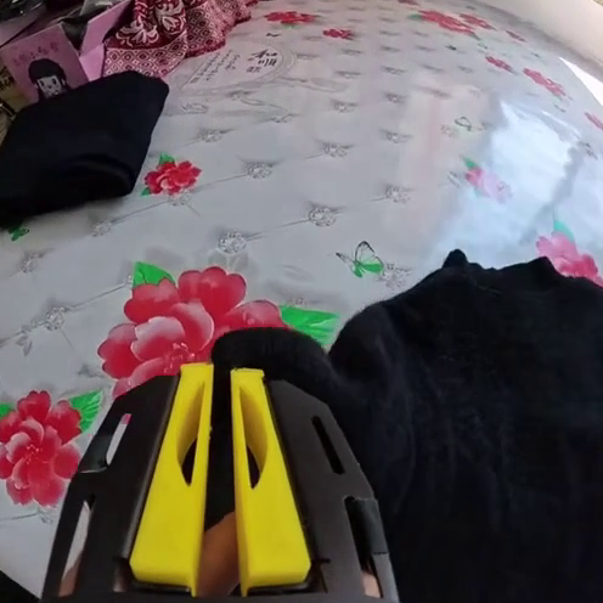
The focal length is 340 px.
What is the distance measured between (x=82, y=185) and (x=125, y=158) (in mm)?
75

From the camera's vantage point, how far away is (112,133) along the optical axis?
17.26 inches

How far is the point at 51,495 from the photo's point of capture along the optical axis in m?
0.254

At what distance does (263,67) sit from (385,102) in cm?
27.5

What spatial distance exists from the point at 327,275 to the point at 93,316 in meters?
0.288

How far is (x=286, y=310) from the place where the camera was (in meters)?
0.379

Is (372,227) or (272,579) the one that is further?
(372,227)

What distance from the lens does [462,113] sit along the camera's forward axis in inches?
24.69

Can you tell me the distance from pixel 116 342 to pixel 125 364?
1.25 inches

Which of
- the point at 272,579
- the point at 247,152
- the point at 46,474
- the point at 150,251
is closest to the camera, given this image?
the point at 272,579

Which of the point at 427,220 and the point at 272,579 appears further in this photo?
the point at 427,220

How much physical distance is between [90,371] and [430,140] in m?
0.634

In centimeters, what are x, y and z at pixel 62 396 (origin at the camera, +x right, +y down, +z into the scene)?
(-27.1, 10.2, 31.3)

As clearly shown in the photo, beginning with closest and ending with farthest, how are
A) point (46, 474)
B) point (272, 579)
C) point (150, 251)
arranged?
1. point (272, 579)
2. point (46, 474)
3. point (150, 251)

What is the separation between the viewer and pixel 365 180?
491 millimetres

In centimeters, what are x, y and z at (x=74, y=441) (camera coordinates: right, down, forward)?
(-24.2, 14.6, 29.0)

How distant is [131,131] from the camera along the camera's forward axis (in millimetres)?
452

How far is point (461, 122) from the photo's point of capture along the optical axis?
60.9 cm

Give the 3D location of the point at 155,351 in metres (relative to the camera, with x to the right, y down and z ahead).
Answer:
(-0.159, 0.052, 0.346)

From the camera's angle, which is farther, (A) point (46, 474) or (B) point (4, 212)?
(B) point (4, 212)

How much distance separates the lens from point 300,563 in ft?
0.182

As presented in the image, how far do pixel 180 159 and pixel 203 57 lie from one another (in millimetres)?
428

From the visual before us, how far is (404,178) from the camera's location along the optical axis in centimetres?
50.3
